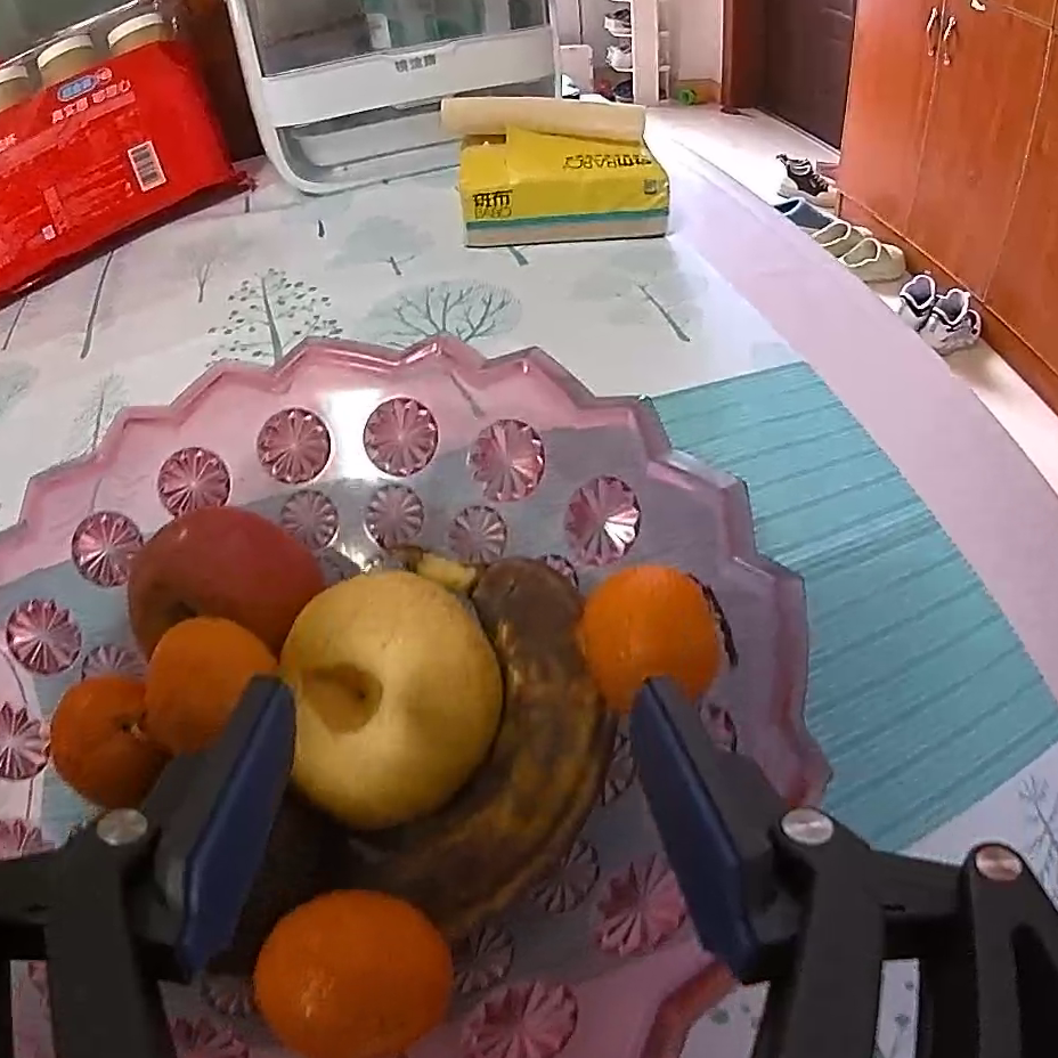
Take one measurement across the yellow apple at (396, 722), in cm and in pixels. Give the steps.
Real size: about 6.8 cm
Opposite edges: (380, 573), (408, 820)
Size in pixels = sqrt((408 - 380)^2 + (820 - 573)^2) = 249 px
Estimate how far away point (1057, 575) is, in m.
0.23
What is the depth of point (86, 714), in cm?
18.7
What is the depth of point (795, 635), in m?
0.16
